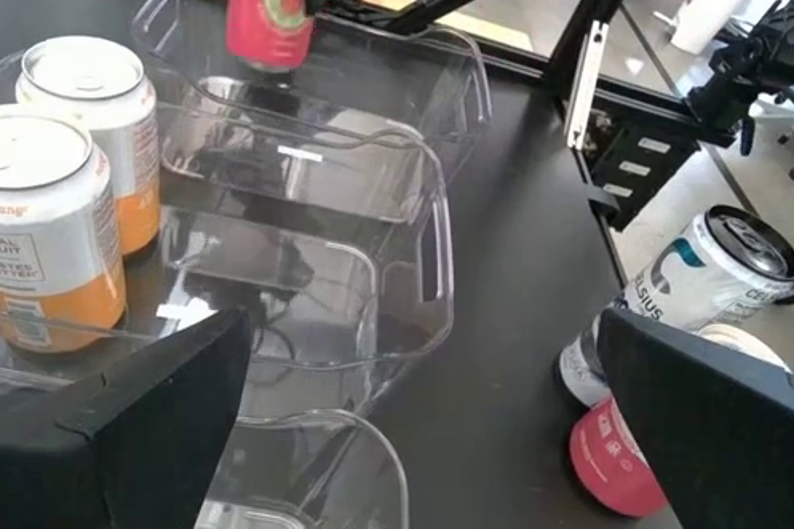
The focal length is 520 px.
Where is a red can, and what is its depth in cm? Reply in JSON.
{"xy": [270, 26], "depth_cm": 39.3}
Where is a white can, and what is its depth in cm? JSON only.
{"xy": [21, 168], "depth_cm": 21.7}
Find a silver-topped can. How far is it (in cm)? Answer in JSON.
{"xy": [724, 270], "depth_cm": 26.3}
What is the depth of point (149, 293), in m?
0.347
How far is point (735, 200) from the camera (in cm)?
251.3
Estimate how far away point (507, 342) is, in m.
0.413
